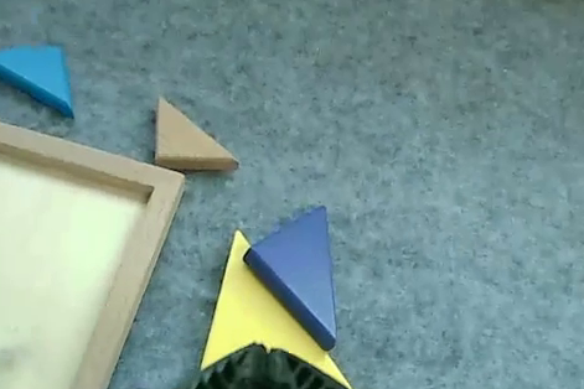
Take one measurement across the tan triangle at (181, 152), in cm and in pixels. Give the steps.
True size ≈ 2.2 cm
Edges: (169, 168), (201, 128)
Size in pixels = √((201 - 169)² + (168 - 128)²) = 51 px
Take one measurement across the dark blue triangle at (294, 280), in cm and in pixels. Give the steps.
True size ≈ 2.8 cm
Edges: (262, 283), (333, 277)
Size in pixels = √((333 - 262)² + (283 - 277)²) = 71 px
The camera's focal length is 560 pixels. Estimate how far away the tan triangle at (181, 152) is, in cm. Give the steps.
Distance from the camera = focal length × true size / size in pixels = 560 × 2.2 / 51 = 24.2 cm
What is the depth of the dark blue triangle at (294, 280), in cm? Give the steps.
Distance from the camera = focal length × true size / size in pixels = 560 × 2.8 / 71 = 22.1 cm
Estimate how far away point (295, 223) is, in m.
0.224
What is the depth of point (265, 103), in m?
0.264
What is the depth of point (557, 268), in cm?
25.4
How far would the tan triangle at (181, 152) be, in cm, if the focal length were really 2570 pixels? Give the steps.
Distance from the camera = focal length × true size / size in pixels = 2570 × 2.2 / 51 = 110.9 cm
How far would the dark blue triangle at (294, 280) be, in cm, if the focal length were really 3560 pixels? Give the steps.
Distance from the camera = focal length × true size / size in pixels = 3560 × 2.8 / 71 = 140.4 cm
